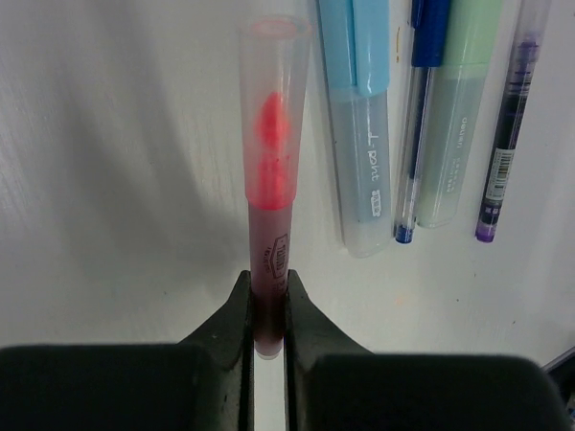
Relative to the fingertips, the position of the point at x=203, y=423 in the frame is lower.
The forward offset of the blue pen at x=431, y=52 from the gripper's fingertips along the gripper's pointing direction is 2.9 in.
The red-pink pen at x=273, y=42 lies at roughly 2.3 in from the camera.
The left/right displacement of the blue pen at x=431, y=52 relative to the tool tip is 2.6 in to the right.
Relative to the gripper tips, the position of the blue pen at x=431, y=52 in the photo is higher.
